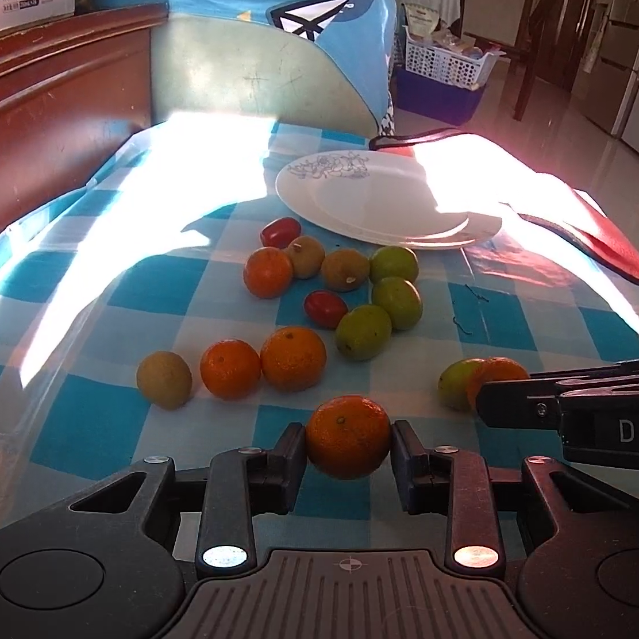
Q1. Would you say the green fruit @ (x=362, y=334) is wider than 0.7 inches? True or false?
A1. true

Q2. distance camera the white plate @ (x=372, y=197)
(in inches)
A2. about 14.8 inches

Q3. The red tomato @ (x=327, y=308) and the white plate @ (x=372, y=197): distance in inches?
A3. about 6.8 inches

